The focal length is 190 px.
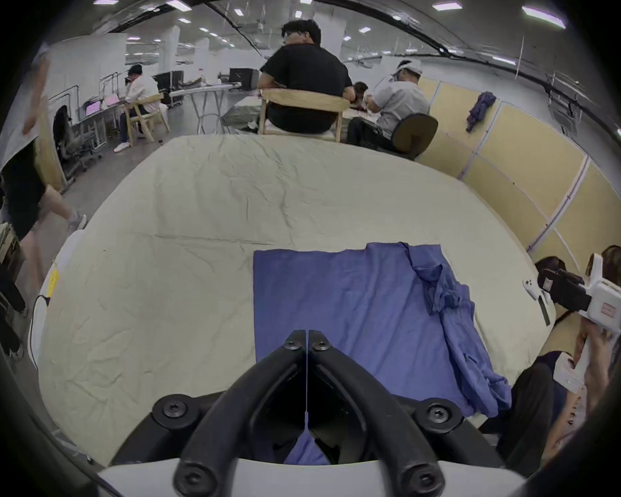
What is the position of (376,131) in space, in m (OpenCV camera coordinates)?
(0.540, -0.953, 1.317)

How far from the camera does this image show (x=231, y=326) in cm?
25.0

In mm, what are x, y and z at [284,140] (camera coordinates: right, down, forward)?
(-117, -482, 765)

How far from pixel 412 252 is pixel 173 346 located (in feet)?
1.656

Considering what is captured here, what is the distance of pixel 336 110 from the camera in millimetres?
889

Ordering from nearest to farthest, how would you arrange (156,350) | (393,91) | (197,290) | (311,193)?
(156,350) < (197,290) < (311,193) < (393,91)

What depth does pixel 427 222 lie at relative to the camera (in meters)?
0.536

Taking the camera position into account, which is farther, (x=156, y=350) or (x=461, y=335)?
(x=461, y=335)

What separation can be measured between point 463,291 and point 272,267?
1.371ft

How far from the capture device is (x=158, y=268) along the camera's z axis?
0.903ft

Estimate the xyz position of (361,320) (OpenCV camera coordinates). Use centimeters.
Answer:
(8.4, 11.8, 29.2)

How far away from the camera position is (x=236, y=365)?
215mm

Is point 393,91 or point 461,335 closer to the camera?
point 461,335

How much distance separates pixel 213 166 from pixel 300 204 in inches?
12.82

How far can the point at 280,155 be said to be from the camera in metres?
0.638

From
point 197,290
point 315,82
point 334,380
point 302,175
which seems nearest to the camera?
point 334,380

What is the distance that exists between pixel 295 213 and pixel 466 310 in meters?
0.447

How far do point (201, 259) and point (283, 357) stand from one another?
298 millimetres

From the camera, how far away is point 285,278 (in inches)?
12.54

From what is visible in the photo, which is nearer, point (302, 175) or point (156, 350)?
point (156, 350)

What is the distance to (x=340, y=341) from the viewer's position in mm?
265

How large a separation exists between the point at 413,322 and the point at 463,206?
778 mm

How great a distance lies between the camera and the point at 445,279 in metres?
0.343
